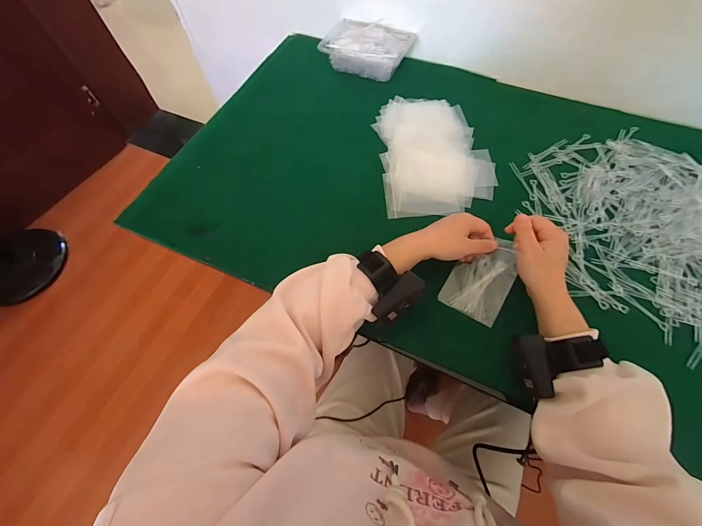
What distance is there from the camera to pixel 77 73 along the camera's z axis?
4.428ft

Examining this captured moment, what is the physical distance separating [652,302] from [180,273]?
1.490 m

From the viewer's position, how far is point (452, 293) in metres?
0.453

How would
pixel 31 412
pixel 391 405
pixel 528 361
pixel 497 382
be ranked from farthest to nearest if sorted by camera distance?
pixel 31 412, pixel 391 405, pixel 497 382, pixel 528 361

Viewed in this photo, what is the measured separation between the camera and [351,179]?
52.3cm

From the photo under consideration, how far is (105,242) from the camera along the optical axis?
1.380 m

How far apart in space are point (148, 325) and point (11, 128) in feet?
2.882

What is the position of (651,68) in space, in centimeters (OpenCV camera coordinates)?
(53.1, -34.5, 56.1)

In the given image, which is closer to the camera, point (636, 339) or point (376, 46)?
point (636, 339)

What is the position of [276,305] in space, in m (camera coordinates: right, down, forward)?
(-0.090, 0.052, 0.386)

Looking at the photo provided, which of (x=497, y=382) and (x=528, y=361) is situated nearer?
(x=528, y=361)

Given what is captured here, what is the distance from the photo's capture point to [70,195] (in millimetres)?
1435

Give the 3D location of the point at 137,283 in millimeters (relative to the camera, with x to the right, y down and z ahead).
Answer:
(-901, 85, 1339)

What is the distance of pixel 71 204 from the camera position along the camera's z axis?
1420mm

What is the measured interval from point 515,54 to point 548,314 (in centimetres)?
63.3

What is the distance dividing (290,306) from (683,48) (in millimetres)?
756

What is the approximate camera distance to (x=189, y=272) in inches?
54.52

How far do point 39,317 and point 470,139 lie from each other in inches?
64.89

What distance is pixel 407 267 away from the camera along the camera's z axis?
42.6 centimetres

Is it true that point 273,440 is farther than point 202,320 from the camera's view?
No

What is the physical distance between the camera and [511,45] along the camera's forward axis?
71.5 cm

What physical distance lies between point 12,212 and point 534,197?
6.076 feet

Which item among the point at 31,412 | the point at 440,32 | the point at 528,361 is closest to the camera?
the point at 528,361
